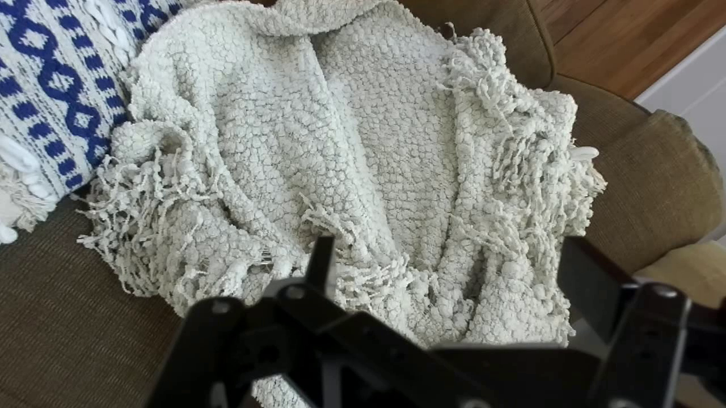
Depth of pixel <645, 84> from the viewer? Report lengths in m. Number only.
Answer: 1.595
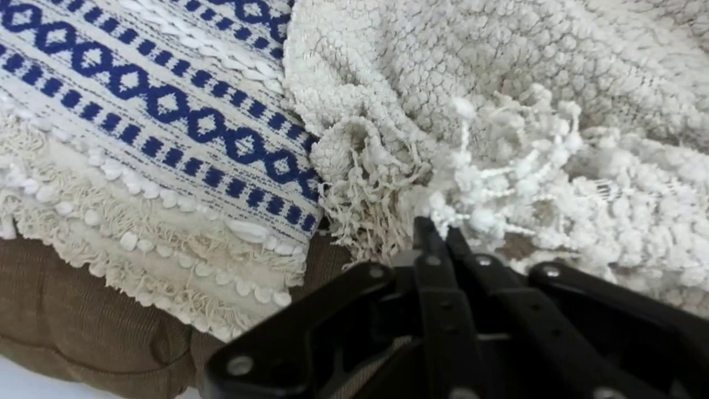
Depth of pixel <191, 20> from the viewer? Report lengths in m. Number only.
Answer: 0.451
